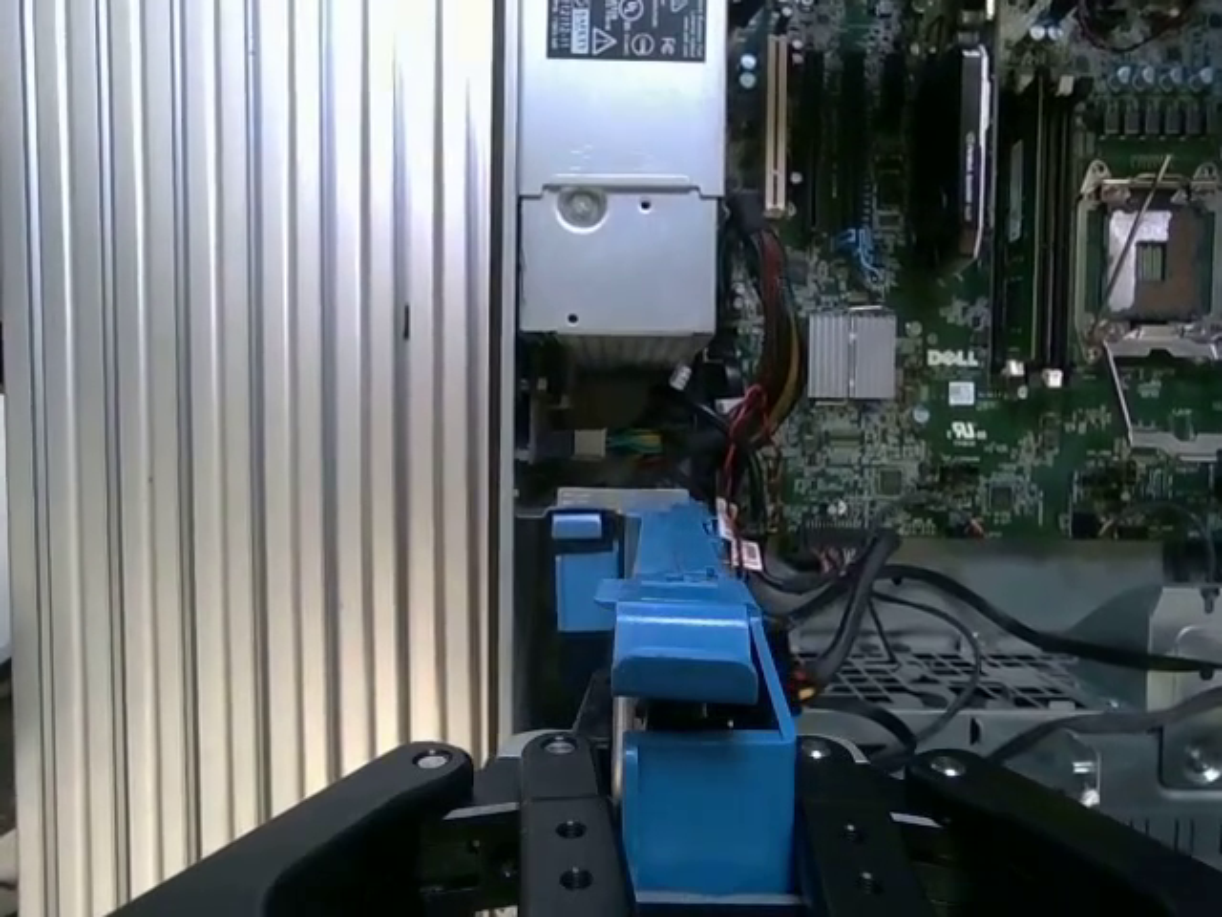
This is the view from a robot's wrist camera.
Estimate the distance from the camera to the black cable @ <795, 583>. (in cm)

The black cable @ <795, 583> lies at roughly 38.8 cm from the camera.

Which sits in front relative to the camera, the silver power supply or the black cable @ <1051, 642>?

Measured from the camera, the closer of the silver power supply and the black cable @ <1051, 642> is the silver power supply.

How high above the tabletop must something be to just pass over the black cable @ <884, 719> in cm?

Measured up from the tabletop, the highest point of the black cable @ <884, 719> is at 9.8 cm.

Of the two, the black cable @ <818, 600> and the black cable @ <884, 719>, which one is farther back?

Of the black cable @ <818, 600> and the black cable @ <884, 719>, the camera is farther from the black cable @ <818, 600>.

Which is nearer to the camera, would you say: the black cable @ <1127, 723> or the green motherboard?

Measured from the camera, the closer of the black cable @ <1127, 723> and the green motherboard is the black cable.

